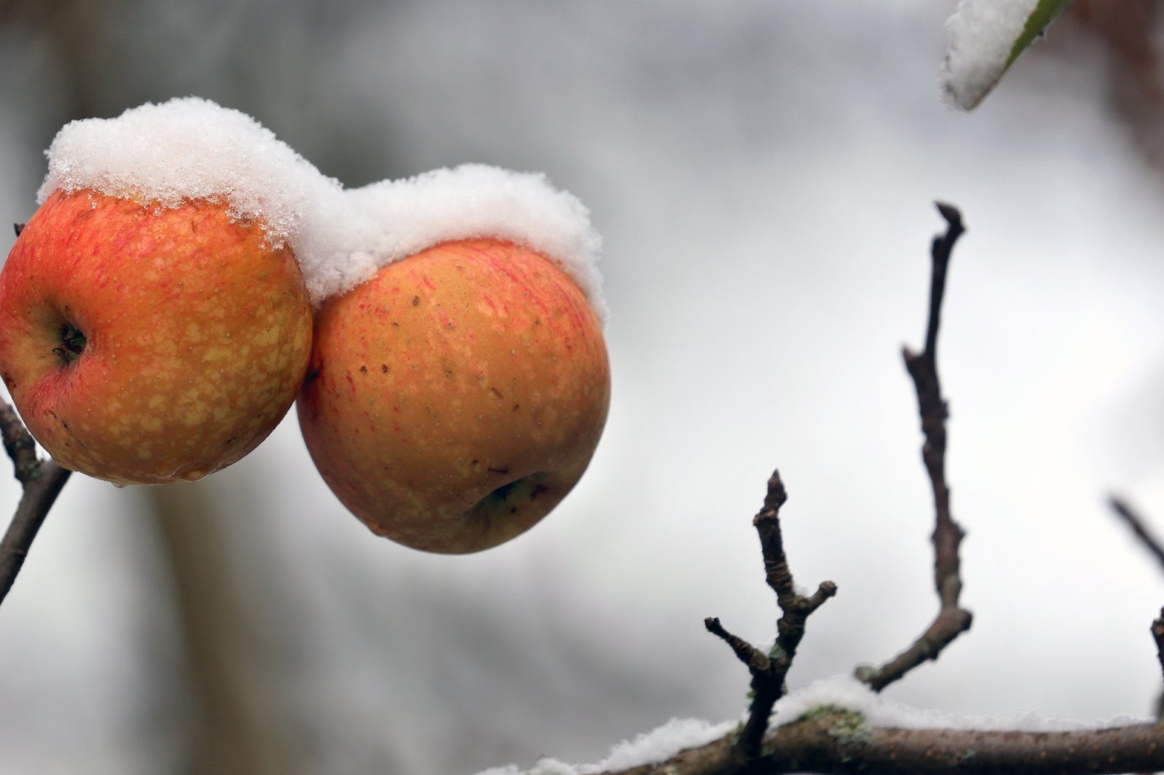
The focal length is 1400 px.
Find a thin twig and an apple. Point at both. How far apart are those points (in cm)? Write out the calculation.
Thin twig: at (936, 480), depth ≈ 35.3 cm
Apple: at (148, 336), depth ≈ 28.9 cm
Difference in the image plane ≈ 18.8 cm
Depth difference = 35.3 − 28.9 = 6.4 cm
Distance = √(difference in the image plane² + depth difference²) = √(18.8² + 6.4²) = 19.9 cm
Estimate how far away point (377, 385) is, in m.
0.313
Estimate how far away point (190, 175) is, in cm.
30.0
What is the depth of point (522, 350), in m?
0.315
